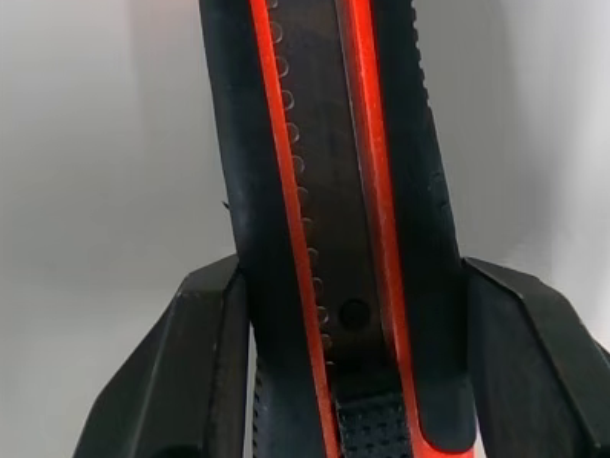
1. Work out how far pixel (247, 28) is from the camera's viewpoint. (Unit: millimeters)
87 millimeters
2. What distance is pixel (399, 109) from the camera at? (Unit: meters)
0.089 meters
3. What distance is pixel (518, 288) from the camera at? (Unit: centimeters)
8.0 centimeters
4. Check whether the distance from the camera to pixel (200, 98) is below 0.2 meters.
yep
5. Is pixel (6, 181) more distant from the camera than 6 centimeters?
yep
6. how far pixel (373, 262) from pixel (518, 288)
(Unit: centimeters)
2.1 centimeters
